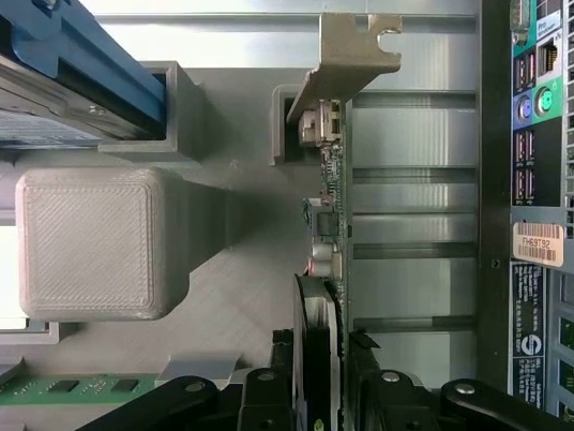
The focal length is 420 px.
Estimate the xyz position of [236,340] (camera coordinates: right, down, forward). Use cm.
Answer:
(-2.6, 6.5, 22.0)

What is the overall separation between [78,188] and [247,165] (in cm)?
14.4

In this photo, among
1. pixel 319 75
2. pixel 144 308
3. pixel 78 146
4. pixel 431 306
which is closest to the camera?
pixel 144 308

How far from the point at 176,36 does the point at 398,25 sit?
0.523 feet

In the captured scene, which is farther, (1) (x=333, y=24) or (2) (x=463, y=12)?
(2) (x=463, y=12)

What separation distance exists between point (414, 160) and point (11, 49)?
7.19 inches

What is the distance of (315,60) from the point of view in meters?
0.218

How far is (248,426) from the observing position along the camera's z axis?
0.265ft

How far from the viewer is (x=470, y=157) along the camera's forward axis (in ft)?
0.720

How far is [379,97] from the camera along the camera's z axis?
0.220 m

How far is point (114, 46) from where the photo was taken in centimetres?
12.8

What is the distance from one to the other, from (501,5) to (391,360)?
187mm

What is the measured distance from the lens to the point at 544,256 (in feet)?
0.574

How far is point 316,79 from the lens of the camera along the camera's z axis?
0.351 feet

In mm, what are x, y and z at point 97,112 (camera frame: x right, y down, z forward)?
(-59, -32, 134)

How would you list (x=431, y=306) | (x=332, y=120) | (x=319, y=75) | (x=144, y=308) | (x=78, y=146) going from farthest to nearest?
(x=431, y=306) → (x=78, y=146) → (x=332, y=120) → (x=319, y=75) → (x=144, y=308)

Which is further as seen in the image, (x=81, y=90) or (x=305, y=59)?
(x=305, y=59)

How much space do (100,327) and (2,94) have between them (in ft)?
0.465

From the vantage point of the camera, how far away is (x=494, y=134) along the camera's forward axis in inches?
7.89

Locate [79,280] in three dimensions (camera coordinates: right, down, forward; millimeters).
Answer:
(-37, 12, 76)

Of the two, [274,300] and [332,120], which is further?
[274,300]

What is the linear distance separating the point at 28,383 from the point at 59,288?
0.568 feet

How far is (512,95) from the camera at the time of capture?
198mm
